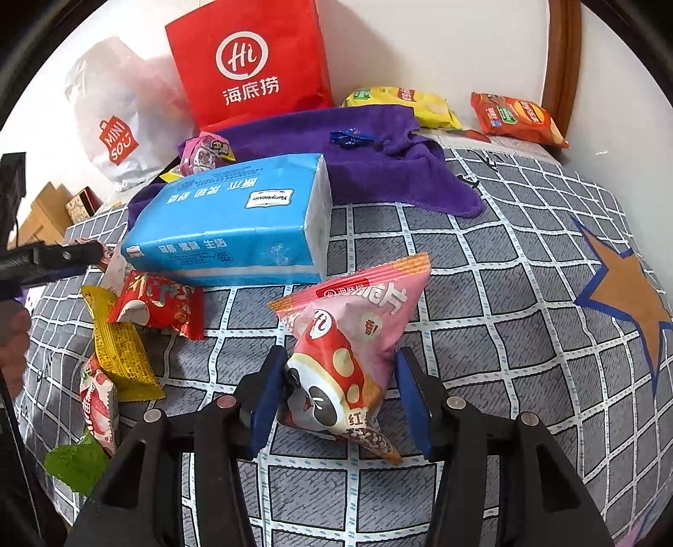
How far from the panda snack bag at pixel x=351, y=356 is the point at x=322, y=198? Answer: Approximately 0.113 m
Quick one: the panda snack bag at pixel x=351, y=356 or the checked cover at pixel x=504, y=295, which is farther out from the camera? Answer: The checked cover
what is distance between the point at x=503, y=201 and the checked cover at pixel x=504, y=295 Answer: Approximately 0.111 m
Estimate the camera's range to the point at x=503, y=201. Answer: Approximately 0.202 m
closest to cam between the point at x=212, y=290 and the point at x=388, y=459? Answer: The point at x=388, y=459
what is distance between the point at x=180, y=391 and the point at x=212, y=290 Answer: Approximately 0.080 m
